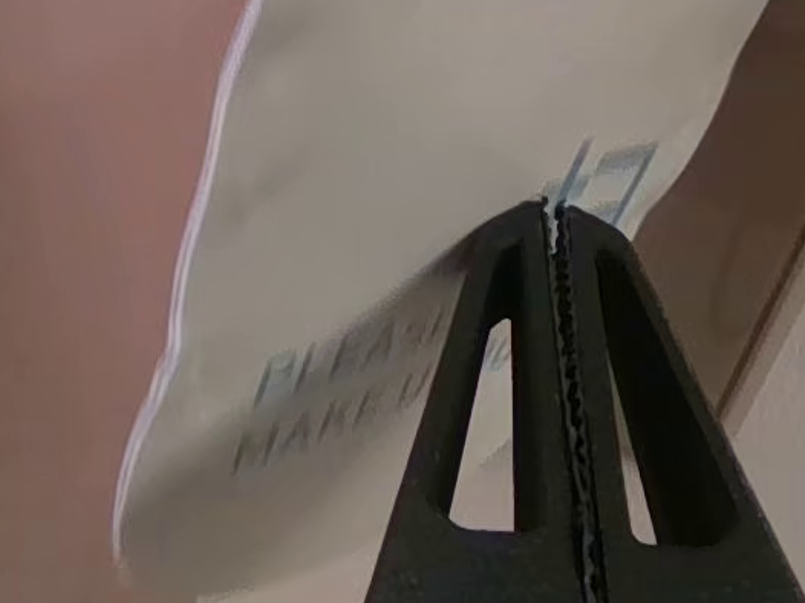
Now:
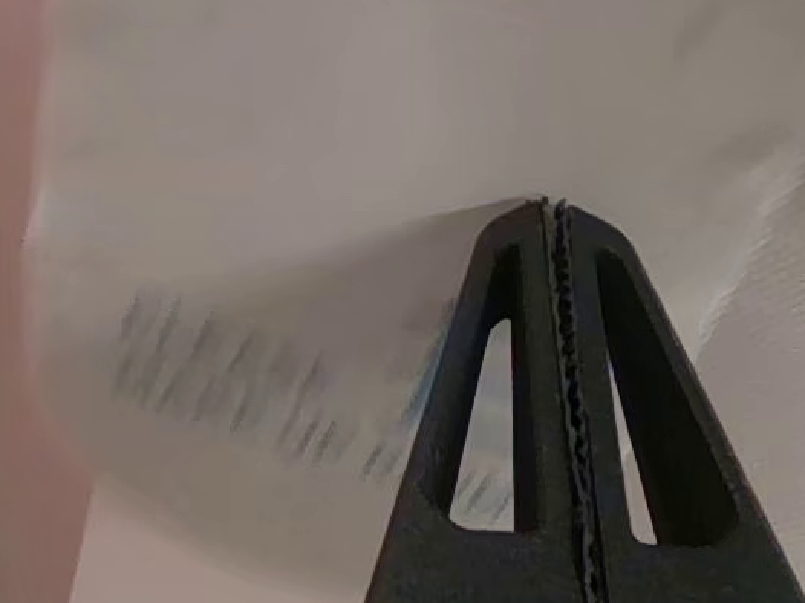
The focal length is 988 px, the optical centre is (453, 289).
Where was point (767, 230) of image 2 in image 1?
out of view
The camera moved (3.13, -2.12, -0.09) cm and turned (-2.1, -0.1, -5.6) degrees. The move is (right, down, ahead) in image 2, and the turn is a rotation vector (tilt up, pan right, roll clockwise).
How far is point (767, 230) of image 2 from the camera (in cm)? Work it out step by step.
Same point in image 1: out of view, so can't triangulate
Depth by eye ≈ 15.2 cm
